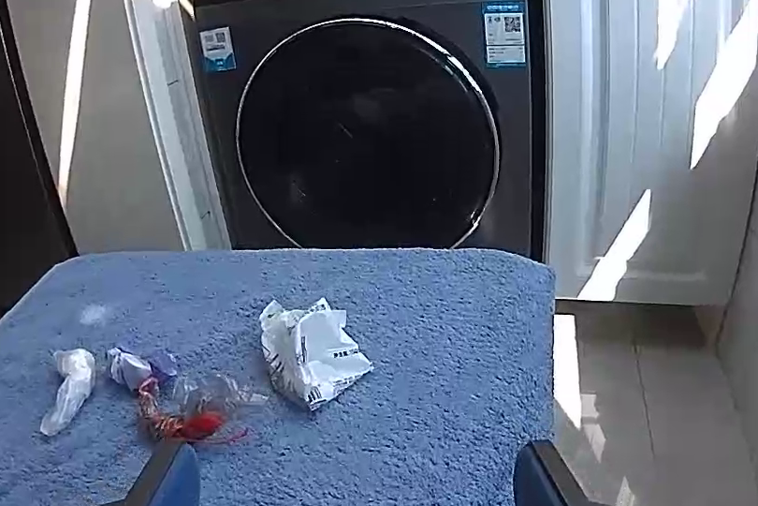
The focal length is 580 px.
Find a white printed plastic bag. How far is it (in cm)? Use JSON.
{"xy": [311, 353], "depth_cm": 43.3}
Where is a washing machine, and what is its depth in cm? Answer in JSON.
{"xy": [368, 66], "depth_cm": 89.7}
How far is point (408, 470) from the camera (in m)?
0.365
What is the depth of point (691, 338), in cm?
112.9
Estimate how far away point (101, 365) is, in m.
0.503
